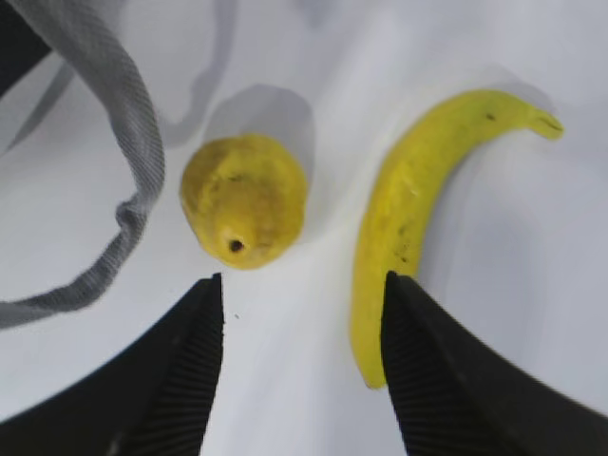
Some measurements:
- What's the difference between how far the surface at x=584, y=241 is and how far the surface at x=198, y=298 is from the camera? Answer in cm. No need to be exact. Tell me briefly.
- Something like 18 cm.
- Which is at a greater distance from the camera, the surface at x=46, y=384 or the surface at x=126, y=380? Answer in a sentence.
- That's the surface at x=46, y=384.
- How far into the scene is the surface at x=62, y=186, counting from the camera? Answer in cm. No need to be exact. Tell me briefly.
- Depth: 30 cm.
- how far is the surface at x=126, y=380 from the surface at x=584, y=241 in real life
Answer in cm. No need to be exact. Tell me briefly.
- approx 29 cm
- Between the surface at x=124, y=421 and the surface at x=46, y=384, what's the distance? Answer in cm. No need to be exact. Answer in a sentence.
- It's about 29 cm.
